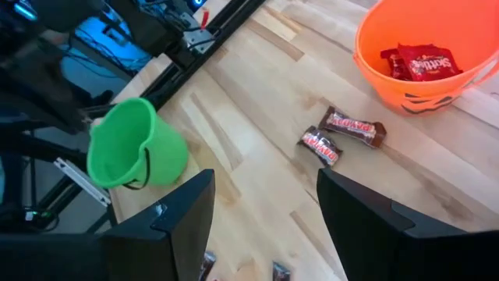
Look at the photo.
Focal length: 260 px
**Question:** I'm trying to figure out where the reddish-brown candy bar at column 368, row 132 is compared to the tips of the gripper fingers. Can you give me x, y, z in centimetres? The axes follow the camera: x right, y down, z forward.
**Answer:** (16.1, -2.9, 25.3)

**Question:** What are the components, in centimetres, of the vector that starts at the fingertips and ends at the red candy packet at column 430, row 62? Use camera axes x right, y down, z forward.
**Answer:** (23.6, -12.3, 23.0)

**Question:** Please provide the x, y, z coordinates, in centimetres, of the orange cup in a frame centered at the closed fingertips of the gripper and aligned with the camera (x right, y down, z forward).
**Answer:** (25.3, -16.6, 21.2)

